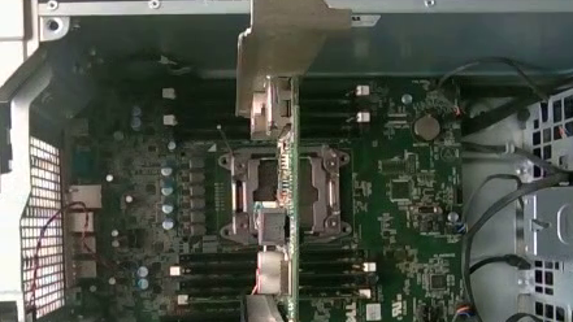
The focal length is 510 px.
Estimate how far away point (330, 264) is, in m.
0.402
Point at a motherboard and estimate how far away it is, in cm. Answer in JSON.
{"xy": [185, 194], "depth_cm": 40.0}
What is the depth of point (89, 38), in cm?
30.5
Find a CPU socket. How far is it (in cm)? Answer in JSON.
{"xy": [254, 166], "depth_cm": 39.7}
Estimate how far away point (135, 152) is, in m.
0.400
